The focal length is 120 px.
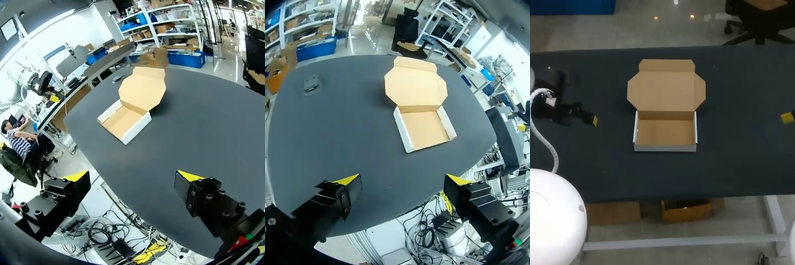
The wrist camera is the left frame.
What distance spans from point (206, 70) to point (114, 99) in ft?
6.863

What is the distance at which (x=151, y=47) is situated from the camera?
92.68 inches

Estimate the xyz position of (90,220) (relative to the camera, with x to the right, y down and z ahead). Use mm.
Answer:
(-415, 863, 836)

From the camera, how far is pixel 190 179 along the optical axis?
0.083 meters

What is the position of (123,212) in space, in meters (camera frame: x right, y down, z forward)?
(-0.079, 0.716, 0.867)

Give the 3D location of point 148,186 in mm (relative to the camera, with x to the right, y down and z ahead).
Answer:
(43, 149, 296)

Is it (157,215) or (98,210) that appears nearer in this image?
(157,215)

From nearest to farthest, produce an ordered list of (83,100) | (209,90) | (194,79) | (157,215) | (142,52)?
(157,215) < (209,90) < (194,79) < (83,100) < (142,52)

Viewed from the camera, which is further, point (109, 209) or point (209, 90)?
point (109, 209)

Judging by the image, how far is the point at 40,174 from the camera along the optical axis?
1.407 m

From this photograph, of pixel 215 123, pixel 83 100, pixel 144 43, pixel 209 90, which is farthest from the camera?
pixel 144 43

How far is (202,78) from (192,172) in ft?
1.582

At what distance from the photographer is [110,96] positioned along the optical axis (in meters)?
0.668

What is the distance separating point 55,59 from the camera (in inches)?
86.87

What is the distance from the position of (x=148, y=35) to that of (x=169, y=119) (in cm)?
310.9

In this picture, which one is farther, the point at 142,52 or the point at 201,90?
the point at 142,52

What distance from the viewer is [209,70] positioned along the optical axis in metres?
1.648

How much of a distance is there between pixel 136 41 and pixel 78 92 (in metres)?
2.504

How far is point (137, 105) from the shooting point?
0.448m

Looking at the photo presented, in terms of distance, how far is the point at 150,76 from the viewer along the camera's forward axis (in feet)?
1.396

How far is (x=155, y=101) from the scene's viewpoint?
386 mm

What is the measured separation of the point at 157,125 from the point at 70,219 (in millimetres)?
1101

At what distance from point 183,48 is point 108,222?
10.559ft
